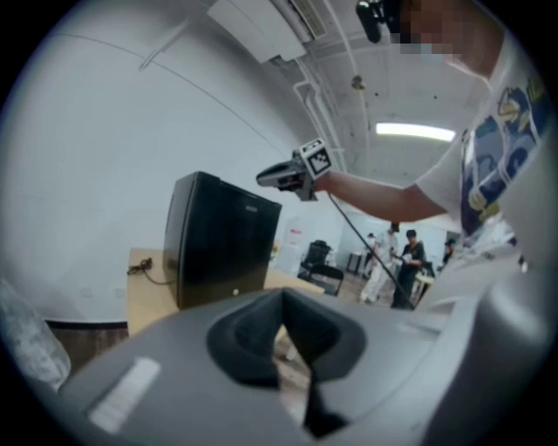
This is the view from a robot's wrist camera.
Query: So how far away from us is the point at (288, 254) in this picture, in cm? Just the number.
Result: 205.5
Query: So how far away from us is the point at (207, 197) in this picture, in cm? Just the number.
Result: 35.3
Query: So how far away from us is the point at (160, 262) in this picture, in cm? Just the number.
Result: 61.3
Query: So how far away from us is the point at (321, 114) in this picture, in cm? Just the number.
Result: 157.8
